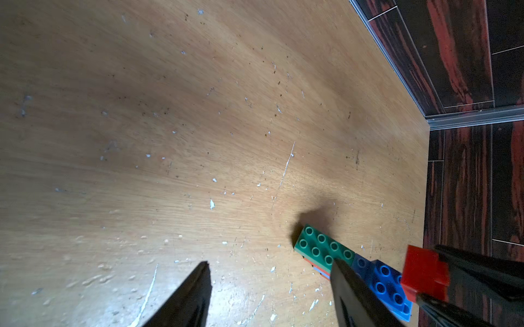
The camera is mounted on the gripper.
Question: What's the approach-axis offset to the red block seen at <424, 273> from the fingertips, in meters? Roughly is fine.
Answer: 0.03 m

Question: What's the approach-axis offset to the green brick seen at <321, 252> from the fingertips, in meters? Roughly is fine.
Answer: 0.09 m

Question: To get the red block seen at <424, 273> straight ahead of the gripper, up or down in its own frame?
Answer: Down

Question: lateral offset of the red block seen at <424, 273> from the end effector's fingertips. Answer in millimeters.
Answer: 126 mm to the right

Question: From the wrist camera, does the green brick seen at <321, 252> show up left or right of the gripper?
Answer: Right

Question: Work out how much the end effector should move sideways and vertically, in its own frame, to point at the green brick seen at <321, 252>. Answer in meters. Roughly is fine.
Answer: 0.06 m to the right and 0.10 m down

